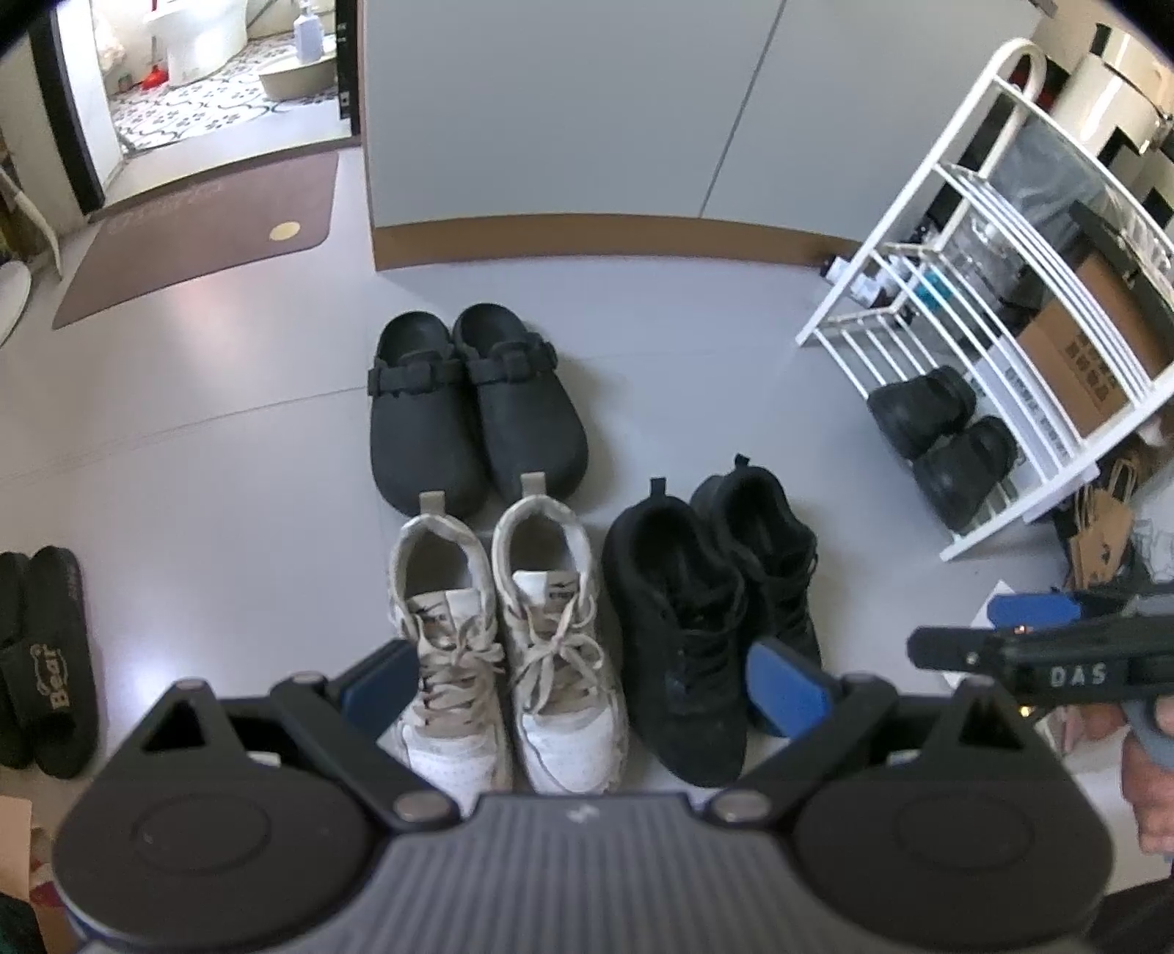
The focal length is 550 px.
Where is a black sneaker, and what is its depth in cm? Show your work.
Pixel: (679, 601)
Edge pixels: (624, 643), (742, 623)
Apparent size = √((742 − 624)² + (643 − 623)²) = 120 px
True size ≈ 11.1 cm
Depth = focal length × true size ÷ apparent size = 550 × 11.1 ÷ 120 = 50.9 cm
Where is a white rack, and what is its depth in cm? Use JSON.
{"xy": [874, 346], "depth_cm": 85.3}
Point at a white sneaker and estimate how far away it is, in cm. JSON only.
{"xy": [450, 737], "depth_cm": 41.8}
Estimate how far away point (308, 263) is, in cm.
70.8
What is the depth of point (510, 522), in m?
0.480
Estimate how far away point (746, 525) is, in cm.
58.2
